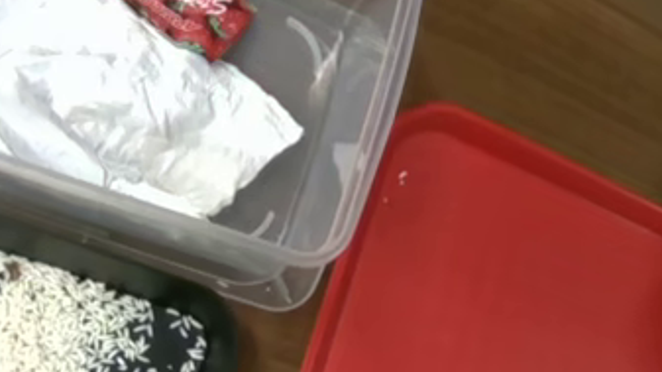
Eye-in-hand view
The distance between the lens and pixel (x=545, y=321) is 38.3 cm.
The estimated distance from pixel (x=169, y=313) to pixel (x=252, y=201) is 7.2 cm.
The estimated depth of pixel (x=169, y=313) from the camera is 32.4 cm.
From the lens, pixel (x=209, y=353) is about 32.2 cm away.
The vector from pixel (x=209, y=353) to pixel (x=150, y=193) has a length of 8.4 cm.
